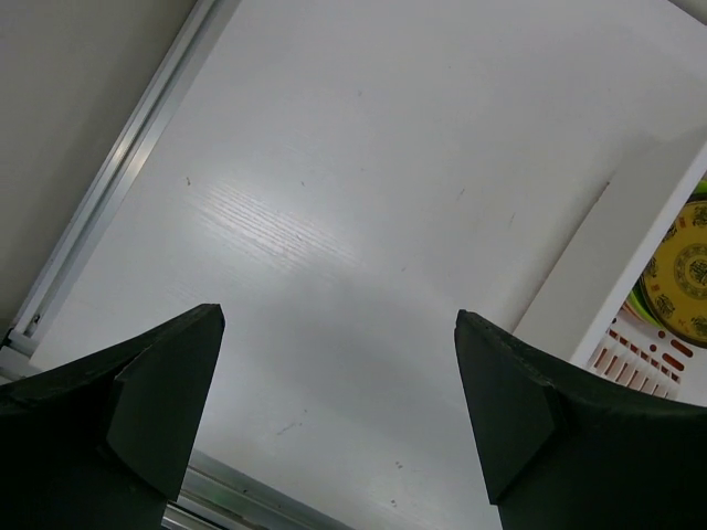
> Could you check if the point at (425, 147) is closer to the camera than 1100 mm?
yes
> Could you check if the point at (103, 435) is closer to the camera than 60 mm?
no
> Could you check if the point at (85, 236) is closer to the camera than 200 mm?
no
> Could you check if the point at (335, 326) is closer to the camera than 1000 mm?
yes
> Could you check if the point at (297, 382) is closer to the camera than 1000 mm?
yes
